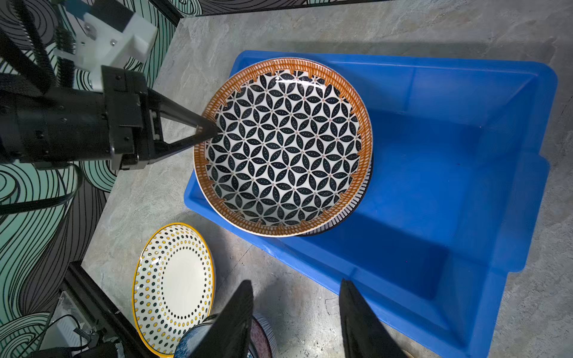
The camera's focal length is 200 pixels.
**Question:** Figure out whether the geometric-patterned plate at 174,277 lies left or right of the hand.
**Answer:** left

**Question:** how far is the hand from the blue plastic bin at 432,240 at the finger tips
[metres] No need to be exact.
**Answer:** ~0.23m

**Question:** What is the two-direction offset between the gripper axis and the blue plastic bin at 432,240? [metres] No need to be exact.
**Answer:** 0.17m to the right and 0.09m down

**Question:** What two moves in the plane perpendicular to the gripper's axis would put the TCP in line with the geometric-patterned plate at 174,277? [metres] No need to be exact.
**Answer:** 0.24m to the left and 0.26m down

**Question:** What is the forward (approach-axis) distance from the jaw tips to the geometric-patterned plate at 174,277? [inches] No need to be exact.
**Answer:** ~8in

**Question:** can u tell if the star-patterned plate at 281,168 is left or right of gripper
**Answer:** left

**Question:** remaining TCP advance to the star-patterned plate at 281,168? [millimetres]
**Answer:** ~164mm

